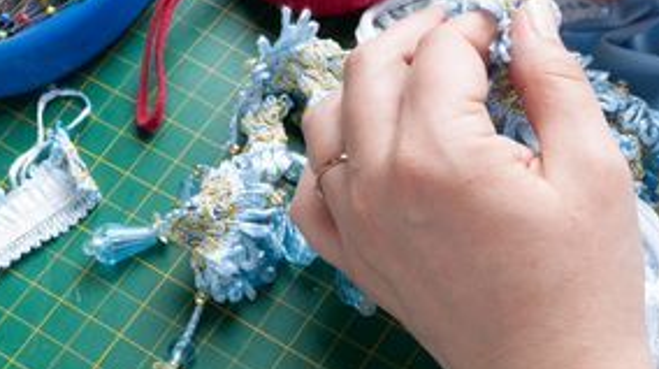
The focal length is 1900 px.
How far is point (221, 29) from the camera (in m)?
0.711
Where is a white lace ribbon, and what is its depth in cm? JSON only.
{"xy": [26, 198], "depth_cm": 66.9}
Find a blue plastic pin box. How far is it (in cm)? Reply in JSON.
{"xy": [66, 22], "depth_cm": 68.4}
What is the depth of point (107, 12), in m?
0.695
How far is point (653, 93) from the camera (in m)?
0.639
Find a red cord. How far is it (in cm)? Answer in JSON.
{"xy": [161, 38], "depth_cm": 69.8}
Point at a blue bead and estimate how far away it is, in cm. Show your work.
Location: (119, 242)
Edges: (82, 249), (156, 235)
Span in the image = sqrt((156 - 82)**2 + (249 - 235)**2) = 75 px
Physical span ~ 2.6 cm
Depth = focal length * physical span / span in the image = 1900 * 2.6 / 75 = 65.9 cm
